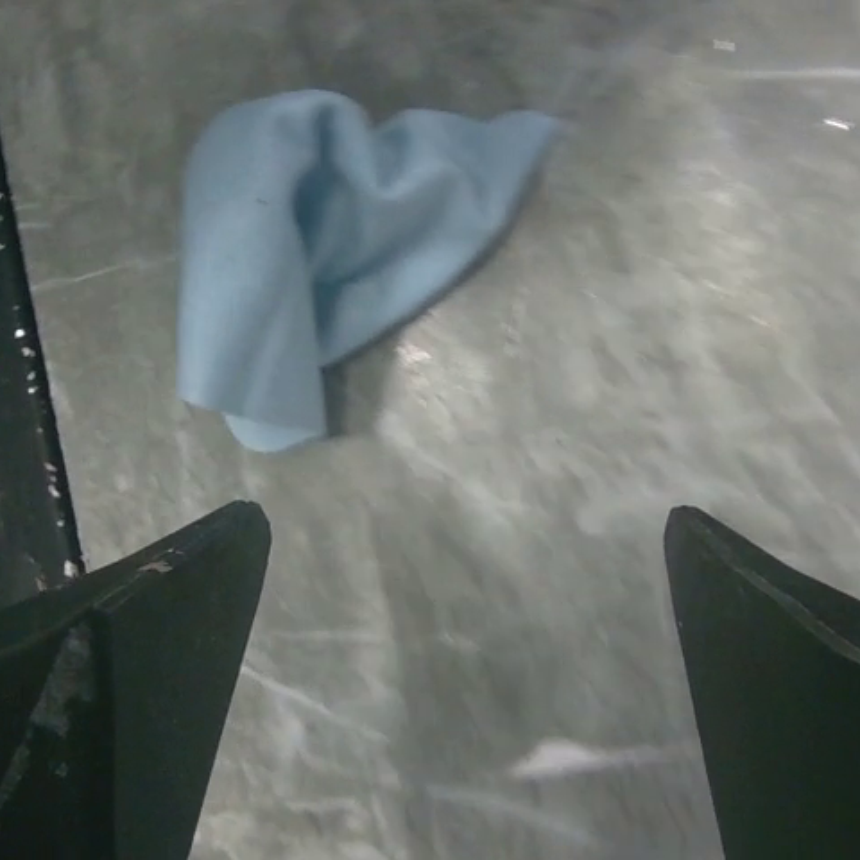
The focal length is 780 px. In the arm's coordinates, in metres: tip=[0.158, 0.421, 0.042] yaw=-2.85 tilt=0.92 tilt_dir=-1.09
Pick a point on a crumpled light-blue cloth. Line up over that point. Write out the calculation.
Crumpled light-blue cloth: pixel (328, 251)
Spot straight below the gripper: (499, 511)
Gap right in the image: about -0.033 m
Gap up in the image: about 0.058 m
Image right, in the arm's axes = (cos(yaw), sin(yaw)) = (cos(-2.85), sin(-2.85)) = (-0.958, -0.287)
Image up, in the arm's axes = (-sin(yaw), cos(yaw)) = (0.287, -0.958)
Move = gap right * image right + gap up * image up = -0.033 * (-0.958, -0.287) + 0.058 * (0.287, -0.958) = (0.048, -0.046) m
New position = tip + move = (0.158, 0.421) + (0.048, -0.046) = (0.206, 0.375) m
Distance to move = sqrt(0.048^2 + (-0.046)^2) = 0.066 m
Lined up before the move (within 0.02 m)? 0.066 >= 0.02, so no
